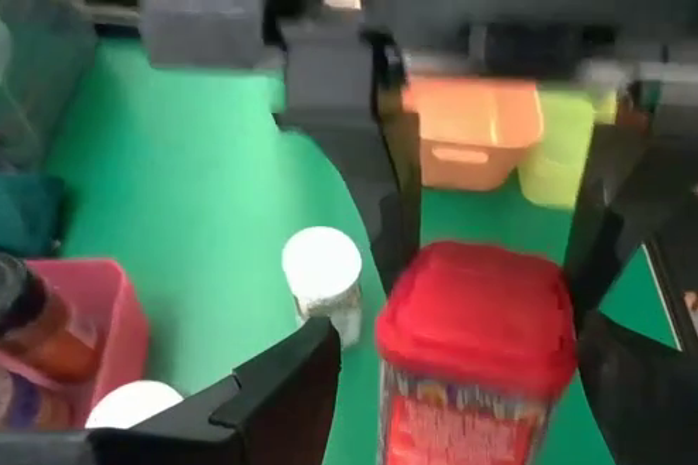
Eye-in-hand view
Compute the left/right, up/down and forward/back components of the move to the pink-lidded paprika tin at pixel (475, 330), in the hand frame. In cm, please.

right: 0.4 centimeters, up: 0.4 centimeters, back: 0.2 centimeters

